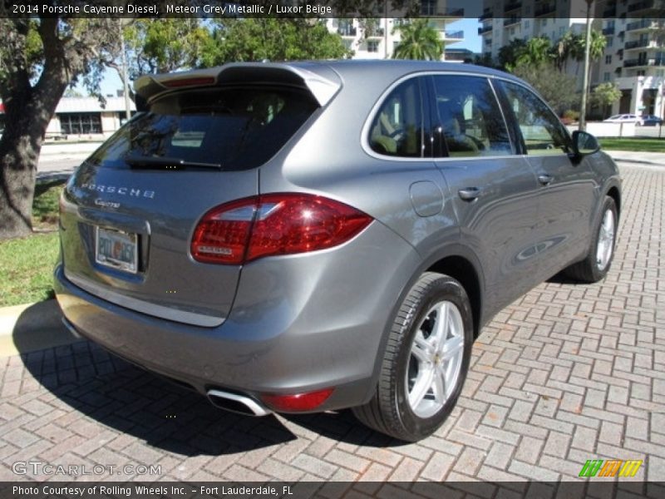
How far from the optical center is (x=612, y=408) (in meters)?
3.11

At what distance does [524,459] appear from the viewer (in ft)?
8.82

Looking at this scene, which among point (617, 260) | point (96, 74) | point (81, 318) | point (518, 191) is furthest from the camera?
point (96, 74)

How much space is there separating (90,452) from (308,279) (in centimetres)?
158

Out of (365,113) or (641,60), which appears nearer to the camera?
(365,113)

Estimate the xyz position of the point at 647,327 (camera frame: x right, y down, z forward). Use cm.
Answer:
(235, 58, 426)

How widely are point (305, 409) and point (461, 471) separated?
34.0 inches

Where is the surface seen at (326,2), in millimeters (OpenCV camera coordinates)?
(-108, -4270, 9930)

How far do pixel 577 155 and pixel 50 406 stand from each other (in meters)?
3.92

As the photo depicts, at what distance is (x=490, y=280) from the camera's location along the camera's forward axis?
322cm

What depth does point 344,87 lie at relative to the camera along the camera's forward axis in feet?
8.14

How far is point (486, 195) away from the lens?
10.1 feet

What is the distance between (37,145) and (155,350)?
6807mm

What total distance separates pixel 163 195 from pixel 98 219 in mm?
452

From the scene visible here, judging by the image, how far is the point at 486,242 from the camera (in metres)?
3.10

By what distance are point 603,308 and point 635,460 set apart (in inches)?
86.9

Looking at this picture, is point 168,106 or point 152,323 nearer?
point 152,323

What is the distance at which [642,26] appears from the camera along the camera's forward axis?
7938cm

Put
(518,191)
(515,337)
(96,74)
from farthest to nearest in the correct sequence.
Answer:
(96,74) > (515,337) > (518,191)

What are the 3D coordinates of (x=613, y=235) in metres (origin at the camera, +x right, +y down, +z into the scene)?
(2.69, -0.13, 5.50)

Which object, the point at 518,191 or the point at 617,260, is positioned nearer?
the point at 518,191

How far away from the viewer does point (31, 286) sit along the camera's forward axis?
488cm

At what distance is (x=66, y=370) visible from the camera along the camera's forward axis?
373 cm
